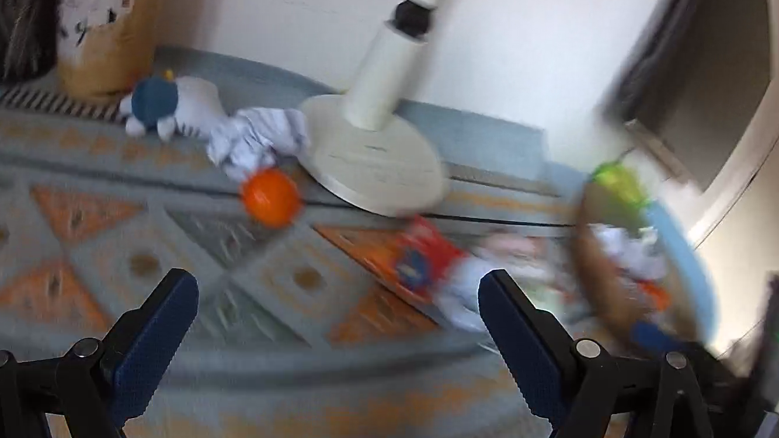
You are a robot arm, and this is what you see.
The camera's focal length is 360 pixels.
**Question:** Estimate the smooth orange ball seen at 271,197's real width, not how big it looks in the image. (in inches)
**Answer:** roughly 1.4 in

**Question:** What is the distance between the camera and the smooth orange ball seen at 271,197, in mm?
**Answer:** roughly 215 mm

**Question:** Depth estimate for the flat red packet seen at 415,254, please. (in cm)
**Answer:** roughly 22.9 cm

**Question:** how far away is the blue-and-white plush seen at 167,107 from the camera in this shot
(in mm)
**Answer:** roughly 235 mm

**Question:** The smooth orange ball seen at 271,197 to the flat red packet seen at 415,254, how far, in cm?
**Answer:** roughly 10.0 cm

